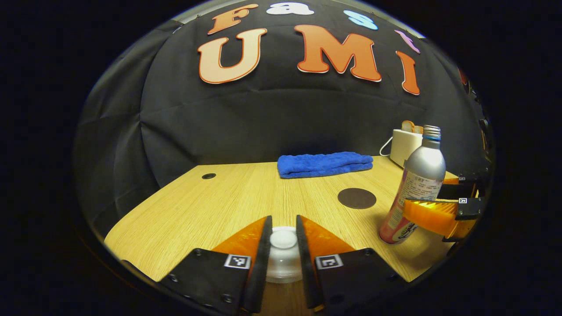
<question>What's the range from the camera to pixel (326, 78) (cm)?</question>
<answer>Estimated at 42.3 cm.</answer>
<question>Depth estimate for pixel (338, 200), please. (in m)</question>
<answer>Estimated at 0.295 m.</answer>
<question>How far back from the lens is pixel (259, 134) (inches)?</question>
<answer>Pixel (259, 134) sits about 21.4 in away.</answer>
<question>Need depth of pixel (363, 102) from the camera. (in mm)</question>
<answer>Close to 466 mm.</answer>
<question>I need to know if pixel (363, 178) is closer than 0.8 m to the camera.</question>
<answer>yep</answer>
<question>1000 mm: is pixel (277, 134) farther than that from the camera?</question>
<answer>nope</answer>
